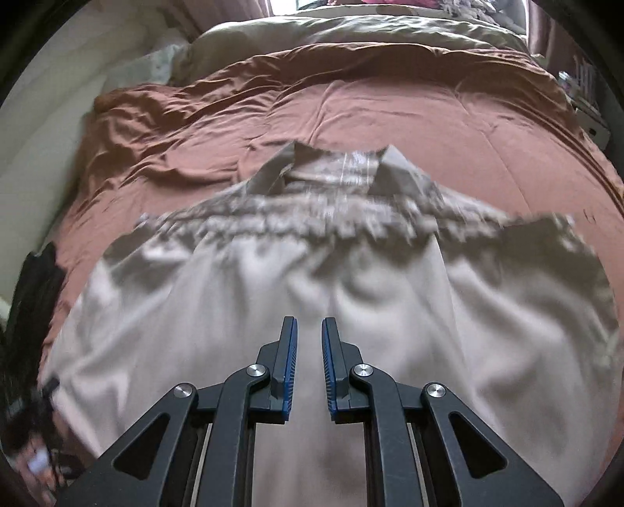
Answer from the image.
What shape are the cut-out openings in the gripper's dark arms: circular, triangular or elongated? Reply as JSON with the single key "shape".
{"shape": "elongated"}
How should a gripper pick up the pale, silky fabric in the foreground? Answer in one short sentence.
Pinch a raised fold or edge gently and lift slowly so the fabric doesn't slip or snag.
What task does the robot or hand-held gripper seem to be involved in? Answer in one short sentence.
It seems to be handling or folding a piece of fabric laid out on a bed.
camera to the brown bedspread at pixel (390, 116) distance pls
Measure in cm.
37.1
